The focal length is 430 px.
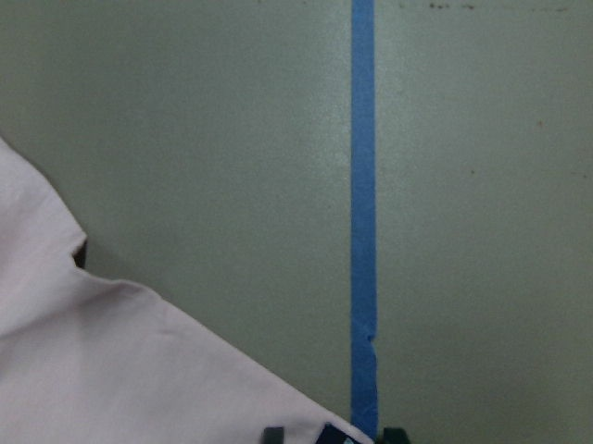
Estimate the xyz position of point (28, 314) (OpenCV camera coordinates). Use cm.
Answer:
(-10.0, 3.5, 15.8)

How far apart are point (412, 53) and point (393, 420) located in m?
0.153

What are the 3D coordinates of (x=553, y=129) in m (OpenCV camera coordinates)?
(0.110, -0.040, 0.184)

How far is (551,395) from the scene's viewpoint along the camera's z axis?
160 mm

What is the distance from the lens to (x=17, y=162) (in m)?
0.170

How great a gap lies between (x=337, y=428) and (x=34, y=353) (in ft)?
0.377

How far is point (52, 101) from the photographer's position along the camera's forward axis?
183mm

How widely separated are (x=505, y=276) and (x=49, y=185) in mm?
185

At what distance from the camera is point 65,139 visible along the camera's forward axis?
0.179 m

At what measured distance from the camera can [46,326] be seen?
16.3cm

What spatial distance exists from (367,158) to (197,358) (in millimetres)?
104

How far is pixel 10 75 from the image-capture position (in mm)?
185

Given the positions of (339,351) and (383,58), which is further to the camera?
(383,58)

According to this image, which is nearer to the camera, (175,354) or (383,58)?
(175,354)

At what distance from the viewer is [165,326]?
163 mm

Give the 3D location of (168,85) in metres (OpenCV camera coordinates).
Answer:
(-0.056, -0.059, 0.186)

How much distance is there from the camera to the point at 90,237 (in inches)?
6.71

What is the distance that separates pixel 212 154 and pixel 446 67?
0.109m

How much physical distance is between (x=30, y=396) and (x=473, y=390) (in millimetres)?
163

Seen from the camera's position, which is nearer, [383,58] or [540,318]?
[540,318]

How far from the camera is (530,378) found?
6.35 inches
